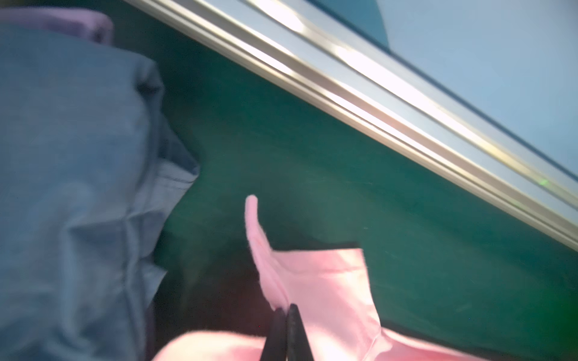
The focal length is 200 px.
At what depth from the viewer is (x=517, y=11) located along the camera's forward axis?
10.0 centimetres

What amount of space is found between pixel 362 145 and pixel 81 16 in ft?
0.722

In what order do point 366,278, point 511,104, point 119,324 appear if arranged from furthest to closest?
point 366,278 → point 511,104 → point 119,324

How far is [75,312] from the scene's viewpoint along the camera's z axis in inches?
4.13

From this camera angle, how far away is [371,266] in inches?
8.35

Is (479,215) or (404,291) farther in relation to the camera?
(479,215)

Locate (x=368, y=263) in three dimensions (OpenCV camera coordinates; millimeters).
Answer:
(85, 77, 211)

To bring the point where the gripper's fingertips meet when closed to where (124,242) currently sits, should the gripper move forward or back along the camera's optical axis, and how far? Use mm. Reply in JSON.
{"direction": "forward", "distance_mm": 34}

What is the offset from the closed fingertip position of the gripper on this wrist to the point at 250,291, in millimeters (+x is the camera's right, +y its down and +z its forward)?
(-32, 41, 91)

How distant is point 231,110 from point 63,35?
0.344 ft

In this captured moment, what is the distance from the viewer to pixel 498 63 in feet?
0.412

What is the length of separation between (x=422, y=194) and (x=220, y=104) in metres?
0.232

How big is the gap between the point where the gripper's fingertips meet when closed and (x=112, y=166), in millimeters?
108

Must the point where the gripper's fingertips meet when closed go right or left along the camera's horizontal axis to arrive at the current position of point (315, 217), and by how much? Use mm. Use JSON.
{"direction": "right", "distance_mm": 29}

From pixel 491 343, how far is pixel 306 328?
0.824 ft

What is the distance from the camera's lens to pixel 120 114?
0.105 metres

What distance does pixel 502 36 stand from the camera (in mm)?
112

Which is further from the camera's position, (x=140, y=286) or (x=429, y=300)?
(x=429, y=300)

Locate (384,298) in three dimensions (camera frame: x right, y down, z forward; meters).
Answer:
(0.104, 0.113, 0.214)

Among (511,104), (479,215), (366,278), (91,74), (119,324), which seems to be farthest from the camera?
(479,215)

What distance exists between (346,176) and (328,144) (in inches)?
1.39

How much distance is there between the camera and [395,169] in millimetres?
222

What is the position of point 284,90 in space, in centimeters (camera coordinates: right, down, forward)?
(-0.2, -8.5, 19.5)

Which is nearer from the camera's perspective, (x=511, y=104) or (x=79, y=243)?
(x=79, y=243)

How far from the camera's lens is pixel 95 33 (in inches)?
4.23

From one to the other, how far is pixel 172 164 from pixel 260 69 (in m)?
0.104

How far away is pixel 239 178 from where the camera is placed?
0.185m
